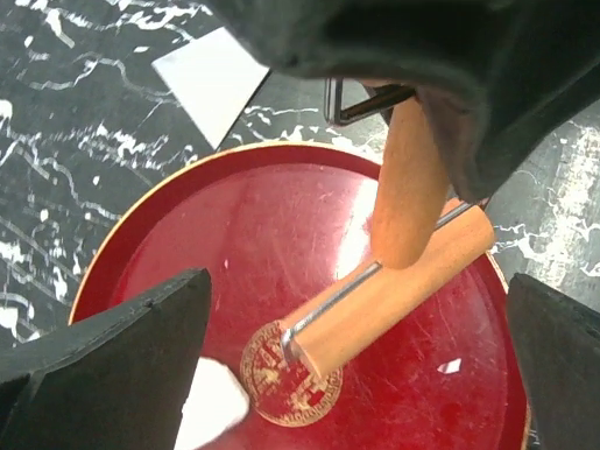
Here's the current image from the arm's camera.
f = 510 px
With respect to the TCP, which is closer, the red plate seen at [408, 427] or the handle seen at [411, 192]?
handle
